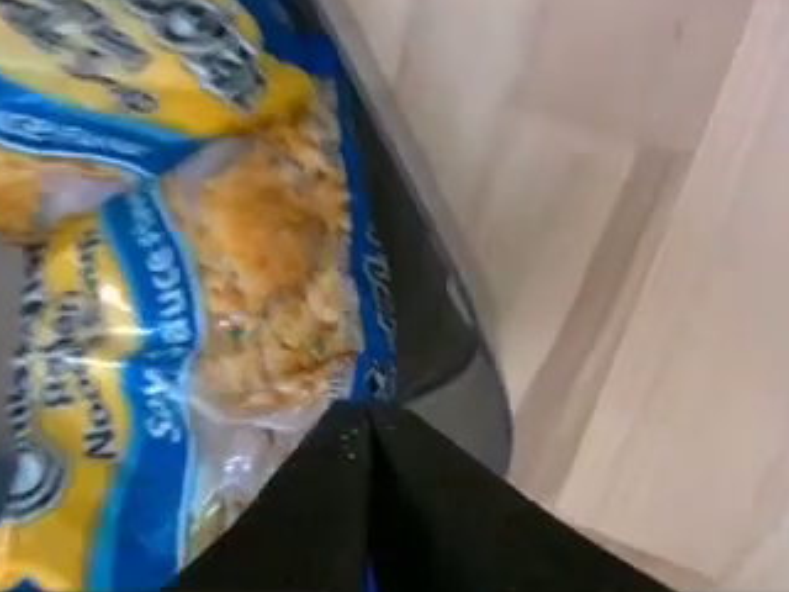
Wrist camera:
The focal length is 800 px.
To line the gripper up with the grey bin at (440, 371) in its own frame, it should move 3.4 cm to the right and 4.6 cm down.
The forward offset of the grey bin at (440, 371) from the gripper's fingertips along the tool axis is 11.3 cm.
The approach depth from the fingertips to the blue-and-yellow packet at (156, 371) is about 7.8 cm.
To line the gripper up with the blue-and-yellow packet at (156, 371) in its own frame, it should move 4.2 cm to the left and 2.9 cm down.
